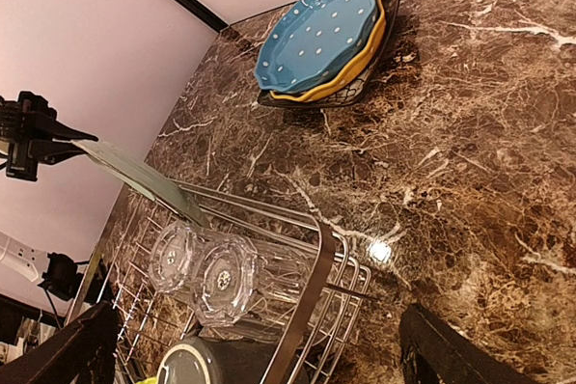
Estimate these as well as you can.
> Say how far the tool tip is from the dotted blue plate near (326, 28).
Around 38.0 centimeters.
